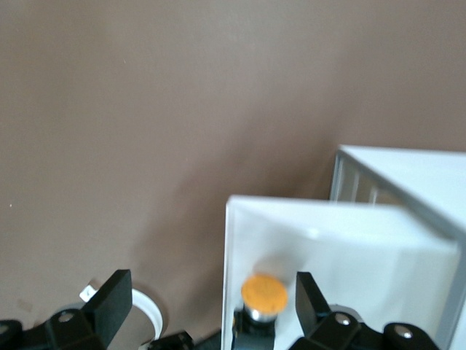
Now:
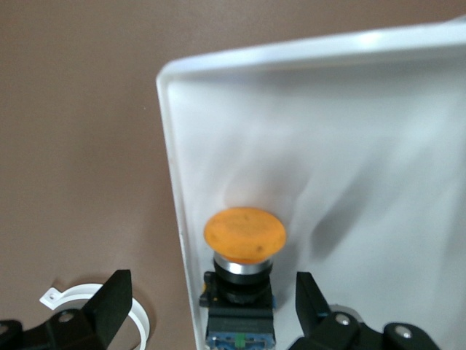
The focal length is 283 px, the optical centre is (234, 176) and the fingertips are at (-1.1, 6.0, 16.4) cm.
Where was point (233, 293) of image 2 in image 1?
[253, 327]
